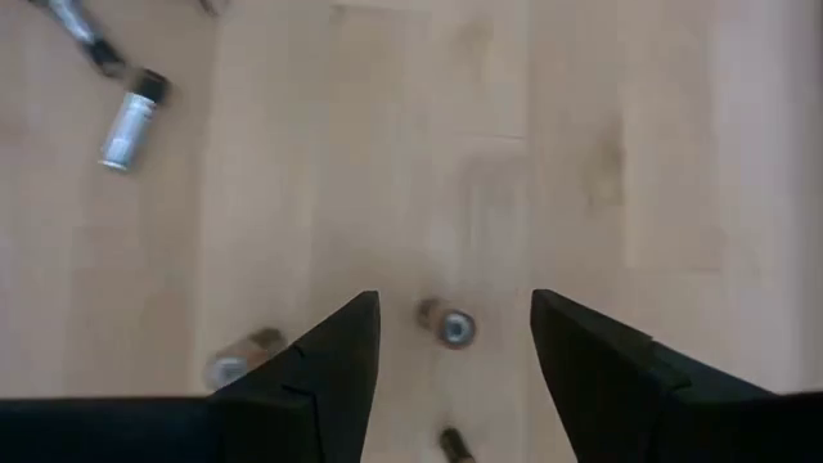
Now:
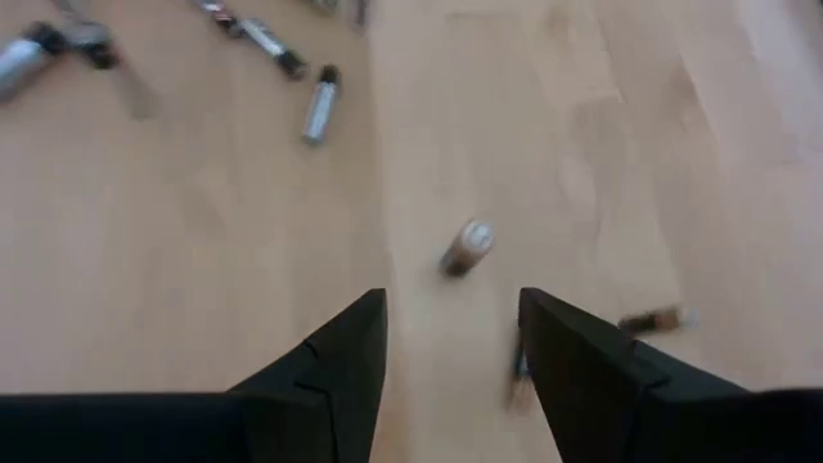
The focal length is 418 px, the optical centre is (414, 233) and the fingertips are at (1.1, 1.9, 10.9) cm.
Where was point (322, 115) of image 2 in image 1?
[125, 139]
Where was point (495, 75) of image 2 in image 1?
[377, 98]
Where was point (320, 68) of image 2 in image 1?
[140, 72]
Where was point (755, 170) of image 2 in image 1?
[661, 271]
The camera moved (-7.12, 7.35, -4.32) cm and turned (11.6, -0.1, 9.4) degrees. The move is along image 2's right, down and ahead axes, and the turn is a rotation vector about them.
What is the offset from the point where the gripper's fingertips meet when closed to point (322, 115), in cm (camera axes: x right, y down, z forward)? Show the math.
Same point in image 1: (125, 139)
Lens distortion: small
Corrected for the turn = (125, 139) rotated by (-11.6, 0.1, -9.4) degrees = (125, 272)
Shift in x = 125 − 322 = -197 px
Pixels from centre = 125 − 414 = -289 px
Depth = (focal length × move right − pixels from centre × move ahead) / shift = (418 × (-7.12) − (-289) × (-4.32)) / (-197) = (-2976.16 − 1248.48) / (-197) = -4224.64 / (-197) = 21.4 cm
Right of the camera = (x − centre x) × depth / focal length = (322 − 414) × 21.4 / 418 = -4.7 cm
Down from the camera = (y − centre y) × depth / focal length = (115 − 233) × 21.4 / 418 = -6.0 cm
From the fingertips = (right, down, depth) − fingertips = (-4.7, -6.0, 21.4) − (1.1, 1.9, 10.9) = (-5.8, -7.9, 10.5) cm
Between the fingers? no
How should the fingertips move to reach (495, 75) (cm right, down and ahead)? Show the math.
Same point in image 1: (377, 98)
Lens distortion: small
Corrected for the turn = (377, 98) rotated by (-11.6, 0.1, -9.4) degrees = (365, 194)
Shift in x = 365 − 495 = -130 px
Pixels from centre = 365 − 414 = -49 px
Depth = (focal length × move right − pixels from centre × move ahead) / shift = (418 × (-7.12) − (-49) × (-4.32)) / (-130) = (-2976.16 − 211.68) / (-130) = -3187.84 / (-130) = 24.5 cm
Right of the camera = (x − centre x) × depth / focal length = (495 − 414) × 24.5 / 418 = 4.7 cm
Down from the camera = (y − centre y) × depth / focal length = (75 − 233) × 24.5 / 418 = -9.3 cm
From the fingertips = (right, down, depth) − fingertips = (4.7, -9.3, 24.5) − (1.1, 1.9, 10.9) = (3.6, -11.2, 13.6) cm
Between the fingers? no
